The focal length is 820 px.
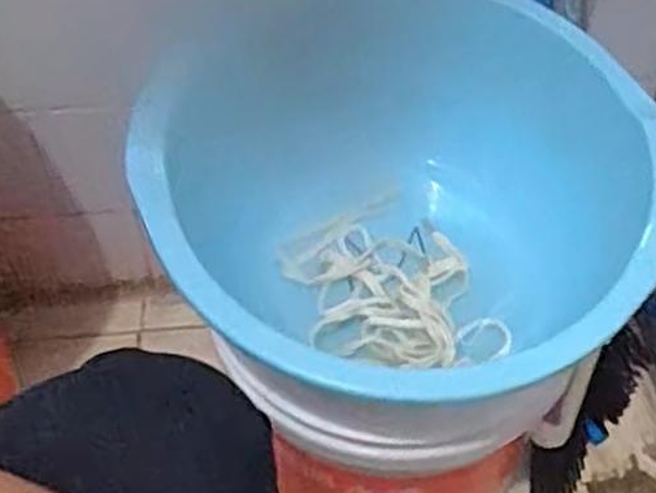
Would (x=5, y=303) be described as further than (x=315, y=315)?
Yes

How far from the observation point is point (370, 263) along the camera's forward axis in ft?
2.16

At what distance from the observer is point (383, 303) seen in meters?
0.64

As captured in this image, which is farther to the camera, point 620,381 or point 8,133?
point 620,381

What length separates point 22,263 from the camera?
985 mm

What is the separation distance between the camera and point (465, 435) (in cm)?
57.5

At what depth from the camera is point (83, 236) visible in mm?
963

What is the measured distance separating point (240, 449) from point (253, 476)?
1.8cm

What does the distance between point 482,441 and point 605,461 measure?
0.38 metres

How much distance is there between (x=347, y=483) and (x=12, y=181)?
19.02 inches

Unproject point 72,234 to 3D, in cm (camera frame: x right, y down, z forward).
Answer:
(-28.5, -1.6, 96.2)

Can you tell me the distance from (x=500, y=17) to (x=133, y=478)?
42.3 cm

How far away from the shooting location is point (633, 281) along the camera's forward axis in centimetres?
49.0

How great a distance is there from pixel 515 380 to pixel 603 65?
9.73 inches

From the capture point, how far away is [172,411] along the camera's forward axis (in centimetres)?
46.2

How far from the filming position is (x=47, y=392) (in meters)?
0.44

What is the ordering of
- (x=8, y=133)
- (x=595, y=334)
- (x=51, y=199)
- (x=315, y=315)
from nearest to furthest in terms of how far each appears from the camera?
(x=595, y=334), (x=315, y=315), (x=8, y=133), (x=51, y=199)

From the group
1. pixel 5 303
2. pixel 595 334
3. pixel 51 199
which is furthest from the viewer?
pixel 5 303

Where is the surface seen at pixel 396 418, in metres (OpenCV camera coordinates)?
(0.049, 0.116, 0.573)

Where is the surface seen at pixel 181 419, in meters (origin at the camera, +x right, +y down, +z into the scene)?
(-0.077, 0.092, 0.464)

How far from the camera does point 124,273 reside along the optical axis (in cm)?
100.8

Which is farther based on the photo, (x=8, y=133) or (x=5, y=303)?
(x=5, y=303)
